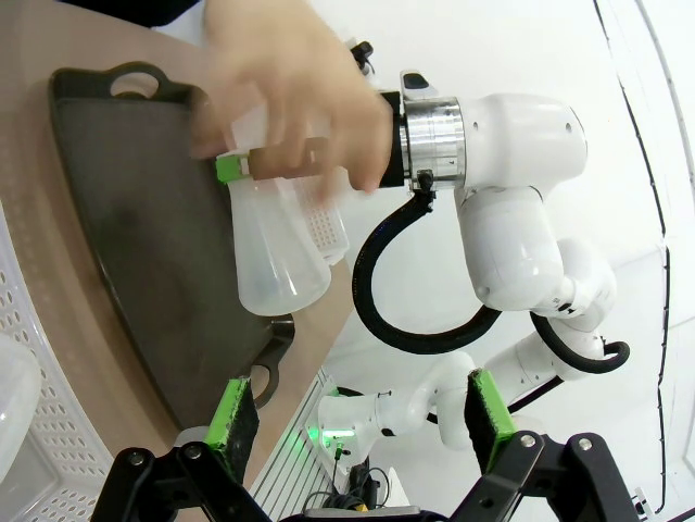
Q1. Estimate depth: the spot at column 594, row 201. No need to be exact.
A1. 129 cm

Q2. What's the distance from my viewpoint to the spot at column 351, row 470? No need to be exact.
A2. 111 cm

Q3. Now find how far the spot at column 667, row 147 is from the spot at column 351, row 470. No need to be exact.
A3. 168 cm

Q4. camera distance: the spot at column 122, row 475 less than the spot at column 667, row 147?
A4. yep

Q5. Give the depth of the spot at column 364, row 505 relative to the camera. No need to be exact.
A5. 102 cm

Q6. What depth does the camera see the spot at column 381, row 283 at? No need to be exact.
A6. 175 cm

